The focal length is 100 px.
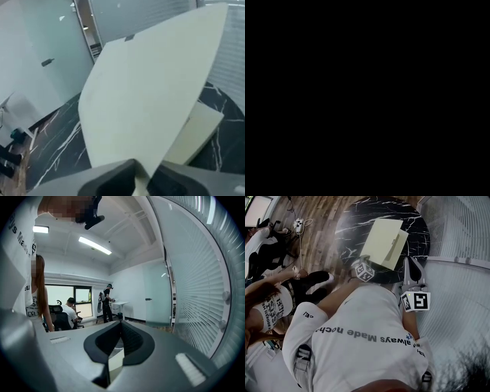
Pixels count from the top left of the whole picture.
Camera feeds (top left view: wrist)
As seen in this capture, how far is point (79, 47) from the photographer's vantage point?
172.0 centimetres

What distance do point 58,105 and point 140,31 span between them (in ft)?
6.50

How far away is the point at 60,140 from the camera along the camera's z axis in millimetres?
303

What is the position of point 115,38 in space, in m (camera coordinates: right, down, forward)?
(-0.070, -0.549, 0.876)

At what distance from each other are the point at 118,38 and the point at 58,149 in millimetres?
898

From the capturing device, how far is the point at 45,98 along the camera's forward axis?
67.65 inches

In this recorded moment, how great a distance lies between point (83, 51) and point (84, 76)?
0.47 meters

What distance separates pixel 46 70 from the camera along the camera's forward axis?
59.10 inches

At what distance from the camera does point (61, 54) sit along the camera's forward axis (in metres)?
1.58

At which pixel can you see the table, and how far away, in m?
(55, 151), 0.270 m

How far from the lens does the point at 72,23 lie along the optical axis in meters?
1.51

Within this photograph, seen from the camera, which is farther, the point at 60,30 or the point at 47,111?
the point at 47,111

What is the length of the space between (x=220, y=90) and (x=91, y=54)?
6.728ft

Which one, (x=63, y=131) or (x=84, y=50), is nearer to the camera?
(x=63, y=131)

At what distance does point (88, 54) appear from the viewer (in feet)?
6.10

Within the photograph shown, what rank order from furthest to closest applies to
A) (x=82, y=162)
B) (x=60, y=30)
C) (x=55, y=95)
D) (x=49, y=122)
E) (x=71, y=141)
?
(x=55, y=95) → (x=60, y=30) → (x=49, y=122) → (x=71, y=141) → (x=82, y=162)

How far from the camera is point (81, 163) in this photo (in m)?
0.22

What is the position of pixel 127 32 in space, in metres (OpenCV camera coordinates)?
(0.030, -0.497, 0.711)
